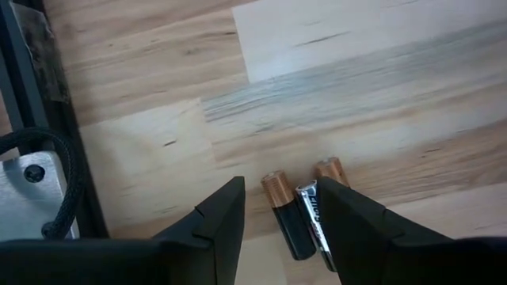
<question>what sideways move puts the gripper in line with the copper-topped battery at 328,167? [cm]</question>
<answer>right 2.7 centimeters</answer>
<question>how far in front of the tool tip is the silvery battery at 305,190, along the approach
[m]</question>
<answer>0.022 meters</answer>
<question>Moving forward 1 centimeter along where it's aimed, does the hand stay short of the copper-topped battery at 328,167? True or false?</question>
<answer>true</answer>
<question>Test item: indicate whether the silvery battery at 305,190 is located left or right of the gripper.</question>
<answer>right</answer>
